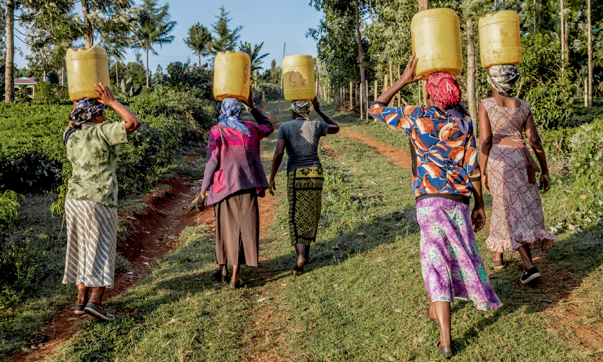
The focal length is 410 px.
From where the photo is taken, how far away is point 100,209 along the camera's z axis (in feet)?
11.5

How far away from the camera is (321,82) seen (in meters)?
48.8

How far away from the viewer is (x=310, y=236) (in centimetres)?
486

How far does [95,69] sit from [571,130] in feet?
31.3

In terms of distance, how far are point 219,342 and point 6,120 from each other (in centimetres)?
1228

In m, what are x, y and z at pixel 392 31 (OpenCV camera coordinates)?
(3.22, -5.29, 14.73)

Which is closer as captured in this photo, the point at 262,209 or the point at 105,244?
the point at 105,244

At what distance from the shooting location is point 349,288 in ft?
14.0

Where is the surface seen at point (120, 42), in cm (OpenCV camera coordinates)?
(-1232, -941, 2828)

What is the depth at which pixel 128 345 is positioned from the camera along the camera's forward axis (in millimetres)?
3271

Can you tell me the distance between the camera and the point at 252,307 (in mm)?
4020

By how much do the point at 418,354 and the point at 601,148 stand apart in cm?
555

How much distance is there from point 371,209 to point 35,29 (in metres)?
39.1

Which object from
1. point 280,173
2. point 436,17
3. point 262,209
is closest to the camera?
point 436,17

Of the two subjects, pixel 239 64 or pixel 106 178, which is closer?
pixel 106 178

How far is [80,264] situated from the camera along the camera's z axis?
3514 mm

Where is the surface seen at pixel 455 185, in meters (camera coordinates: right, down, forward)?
(1.08, 0.03, 2.90)

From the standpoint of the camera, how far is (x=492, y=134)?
13.3ft

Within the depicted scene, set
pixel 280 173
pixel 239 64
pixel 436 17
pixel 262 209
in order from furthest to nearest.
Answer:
1. pixel 280 173
2. pixel 262 209
3. pixel 239 64
4. pixel 436 17

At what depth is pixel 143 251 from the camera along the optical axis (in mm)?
6324

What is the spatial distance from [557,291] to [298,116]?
3179mm

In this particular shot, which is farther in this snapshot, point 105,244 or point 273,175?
point 273,175

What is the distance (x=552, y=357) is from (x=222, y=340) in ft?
7.86
